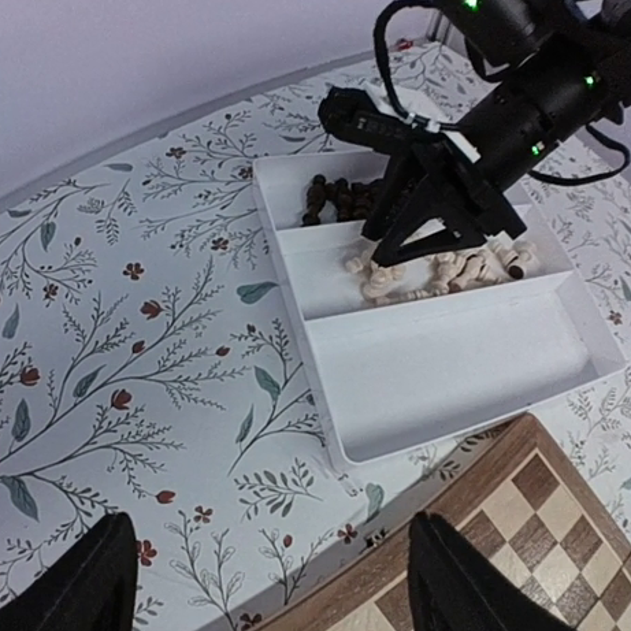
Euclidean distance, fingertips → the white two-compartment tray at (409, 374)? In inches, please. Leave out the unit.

10.2

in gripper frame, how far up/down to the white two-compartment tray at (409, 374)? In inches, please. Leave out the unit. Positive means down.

4.1

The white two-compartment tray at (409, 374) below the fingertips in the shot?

no

